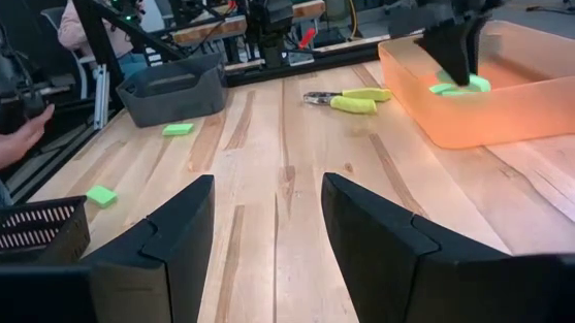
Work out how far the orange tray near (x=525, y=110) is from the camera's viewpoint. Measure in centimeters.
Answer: 33.8 cm
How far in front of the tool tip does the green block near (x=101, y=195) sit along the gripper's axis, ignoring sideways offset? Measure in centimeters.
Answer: 28.3 cm
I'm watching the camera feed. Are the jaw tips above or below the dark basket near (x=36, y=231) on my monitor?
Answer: above
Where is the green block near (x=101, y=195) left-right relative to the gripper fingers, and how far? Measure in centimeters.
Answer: left: 19.4 cm
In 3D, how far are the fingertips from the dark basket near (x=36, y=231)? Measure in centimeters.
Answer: 36.1 cm
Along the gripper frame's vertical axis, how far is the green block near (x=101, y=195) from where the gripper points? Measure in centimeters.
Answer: down: 16.5 cm
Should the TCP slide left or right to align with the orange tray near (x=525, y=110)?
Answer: right
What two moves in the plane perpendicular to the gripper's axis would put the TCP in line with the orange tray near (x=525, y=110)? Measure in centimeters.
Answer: right: 27.4 cm, then down: 3.7 cm
